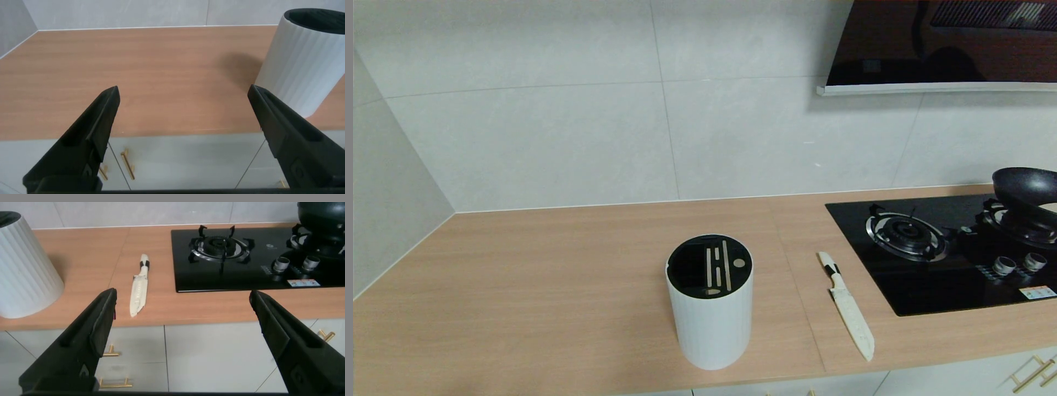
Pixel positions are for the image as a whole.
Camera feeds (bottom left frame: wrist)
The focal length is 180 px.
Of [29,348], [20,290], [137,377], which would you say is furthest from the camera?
[137,377]

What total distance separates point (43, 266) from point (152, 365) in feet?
1.45

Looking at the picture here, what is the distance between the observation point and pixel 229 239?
0.65 m

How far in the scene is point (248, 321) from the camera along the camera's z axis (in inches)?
16.71

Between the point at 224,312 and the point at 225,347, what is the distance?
5.98 inches

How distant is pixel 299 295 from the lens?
47.9 centimetres

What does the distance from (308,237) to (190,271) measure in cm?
51.0

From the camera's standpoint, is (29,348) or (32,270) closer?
(32,270)

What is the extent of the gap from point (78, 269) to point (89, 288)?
4.38 inches

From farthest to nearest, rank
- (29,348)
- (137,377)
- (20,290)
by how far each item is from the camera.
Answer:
1. (137,377)
2. (29,348)
3. (20,290)

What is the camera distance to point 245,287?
1.623 ft

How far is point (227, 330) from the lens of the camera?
45.0 centimetres

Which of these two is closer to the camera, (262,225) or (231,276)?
(231,276)

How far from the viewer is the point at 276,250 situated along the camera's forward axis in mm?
640

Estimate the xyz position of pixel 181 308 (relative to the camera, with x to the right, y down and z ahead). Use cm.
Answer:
(2.7, 2.5, 44.0)

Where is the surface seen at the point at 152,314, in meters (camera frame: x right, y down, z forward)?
(-0.046, 0.039, 0.427)

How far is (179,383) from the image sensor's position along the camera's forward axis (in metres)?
0.77

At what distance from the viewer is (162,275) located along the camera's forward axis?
0.53 metres

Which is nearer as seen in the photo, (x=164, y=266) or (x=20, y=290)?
(x=20, y=290)

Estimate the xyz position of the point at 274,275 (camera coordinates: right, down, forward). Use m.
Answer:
(0.318, -0.073, 0.536)

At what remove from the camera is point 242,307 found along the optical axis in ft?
1.46

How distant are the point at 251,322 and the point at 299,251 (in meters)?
0.42

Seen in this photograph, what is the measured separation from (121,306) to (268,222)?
2.647ft
